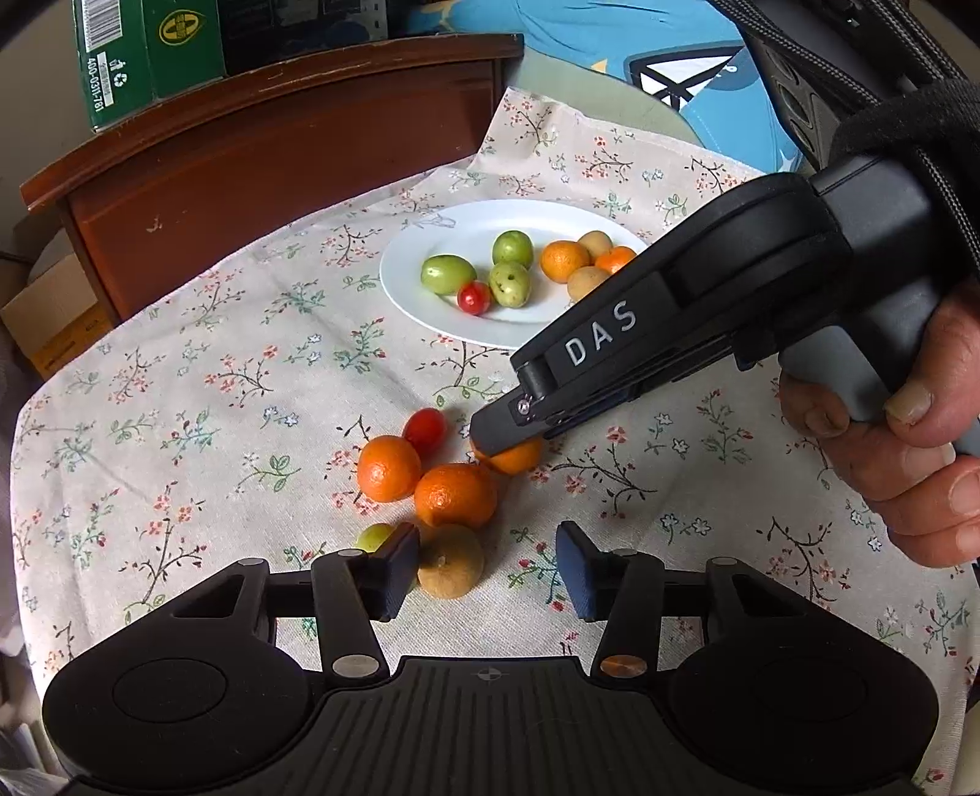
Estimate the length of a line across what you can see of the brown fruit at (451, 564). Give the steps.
Actual size ≈ 3.0 cm
Opposite edges: (445, 599), (459, 524)
Apparent size = sqrt((459 - 445)^2 + (599 - 524)^2) = 76 px
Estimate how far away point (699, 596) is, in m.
0.088
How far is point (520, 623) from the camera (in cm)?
16.6
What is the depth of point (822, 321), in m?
0.096
